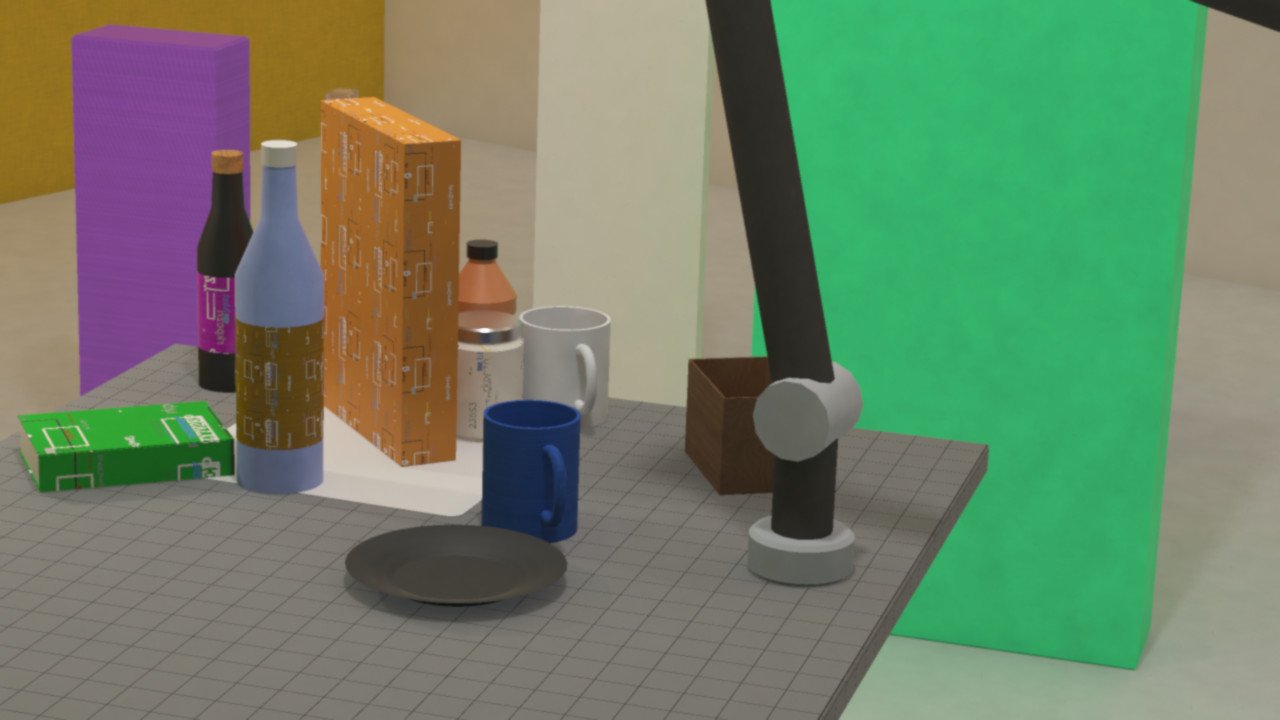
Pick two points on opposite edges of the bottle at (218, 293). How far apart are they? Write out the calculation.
Physical span ≈ 23.6 cm
Edge pixels: (208, 390), (235, 150)
Span in the image = sqrt((235 - 208)^2 + (390 - 150)^2) = 242 px
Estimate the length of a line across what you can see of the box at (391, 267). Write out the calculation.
Physical span ≈ 32.1 cm
Edge pixels: (391, 105), (391, 457)
Span in the image = 457 - 105 = 352 px
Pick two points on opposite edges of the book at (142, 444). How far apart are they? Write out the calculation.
Physical span ≈ 18.9 cm
Edge pixels: (20, 454), (233, 438)
Span in the image = sqrt((233 - 20)^2 + (454 - 438)^2) = 214 px
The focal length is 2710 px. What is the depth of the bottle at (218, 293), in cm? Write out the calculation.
Distance from the camera = focal length * physical span / span in the image = 2710 * 23.6 / 242 = 264.3 cm
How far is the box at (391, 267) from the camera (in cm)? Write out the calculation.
Distance from the camera = focal length * physical span / span in the image = 2710 * 32.1 / 352 = 247.1 cm
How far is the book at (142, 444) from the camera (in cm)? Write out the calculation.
Distance from the camera = focal length * physical span / span in the image = 2710 * 18.9 / 214 = 239.3 cm
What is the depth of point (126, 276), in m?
3.899
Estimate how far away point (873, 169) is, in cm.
352.3
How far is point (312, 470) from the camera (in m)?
2.356
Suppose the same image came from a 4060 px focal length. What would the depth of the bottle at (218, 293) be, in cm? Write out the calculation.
Distance from the camera = focal length * physical span / span in the image = 4060 * 23.6 / 242 = 395.9 cm
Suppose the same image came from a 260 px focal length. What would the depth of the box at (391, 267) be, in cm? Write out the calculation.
Distance from the camera = focal length * physical span / span in the image = 260 * 32.1 / 352 = 23.7 cm
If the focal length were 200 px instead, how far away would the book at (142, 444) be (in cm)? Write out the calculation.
Distance from the camera = focal length * physical span / span in the image = 200 * 18.9 / 214 = 17.7 cm
